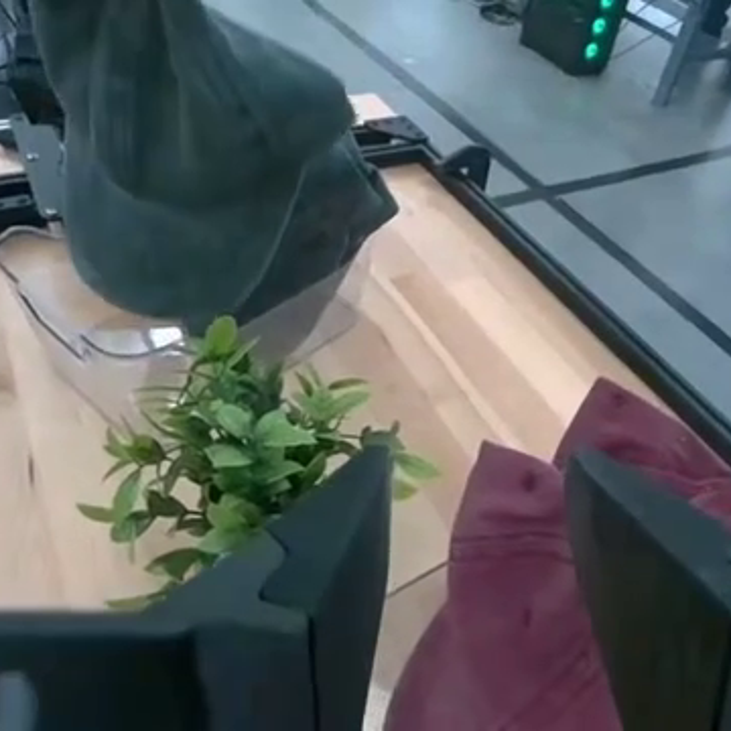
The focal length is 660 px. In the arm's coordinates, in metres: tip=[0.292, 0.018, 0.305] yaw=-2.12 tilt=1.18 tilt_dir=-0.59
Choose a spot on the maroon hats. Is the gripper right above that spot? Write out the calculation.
Maroon hats: at (510, 589)
Where the gripper would land: below the image
Error right in the image: about 0.045 m
Error up in the image: about 0.083 m
Image right, in the arm's axes = (cos(yaw), sin(yaw)) = (cos(-2.12), sin(-2.12)) = (-0.522, -0.853)
Image up, in the arm's axes = (-sin(yaw), cos(yaw)) = (0.853, -0.522)
Move = error right * image right + error up * image up = 0.045 * (-0.522, -0.853) + 0.083 * (0.853, -0.522) = (0.047, -0.082) m
Goal = tip + move = (0.292, 0.018) + (0.047, -0.082) = (0.339, -0.064) m
Distance to move = sqrt(0.047^2 + (-0.082)^2) = 0.095 m
Lined up (within 0.02 m)? 0.095 >= 0.02, so no
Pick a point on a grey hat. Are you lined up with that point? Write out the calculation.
Grey hat: at (204, 151)
Where the gripper would land: below the image
Error right in the image: about -0.137 m
Error up in the image: about 0.310 m
Image right, in the arm's axes = (cos(yaw), sin(yaw)) = (cos(-2.12), sin(-2.12)) = (-0.522, -0.853)
Image up, in the arm's axes = (-sin(yaw), cos(yaw)) = (0.853, -0.522)
Move = error right * image right + error up * image up = -0.137 * (-0.522, -0.853) + 0.310 * (0.853, -0.522) = (0.336, -0.045) m
Goal = tip + move = (0.292, 0.018) + (0.336, -0.045) = (0.628, -0.027) m
Distance to move = sqrt(0.336^2 + (-0.045)^2) = 0.339 m
Lined up (within 0.02 m)? 0.339 >= 0.02, so no
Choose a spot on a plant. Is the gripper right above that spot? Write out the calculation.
Plant: at (230, 457)
Where the gripper would land: below the image
Error right in the image: about -0.088 m
Error up in the image: about 0.130 m
Image right, in the arm's axes = (cos(yaw), sin(yaw)) = (cos(-2.12), sin(-2.12)) = (-0.522, -0.853)
Image up, in the arm's axes = (-sin(yaw), cos(yaw)) = (0.853, -0.522)
Move = error right * image right + error up * image up = -0.088 * (-0.522, -0.853) + 0.130 * (0.853, -0.522) = (0.157, 0.007) m
Goal = tip + move = (0.292, 0.018) + (0.157, 0.007) = (0.449, 0.025) m
Distance to move = sqrt(0.157^2 + 0.007^2) = 0.157 m
Lined up (within 0.02 m)? 0.157 >= 0.02, so no
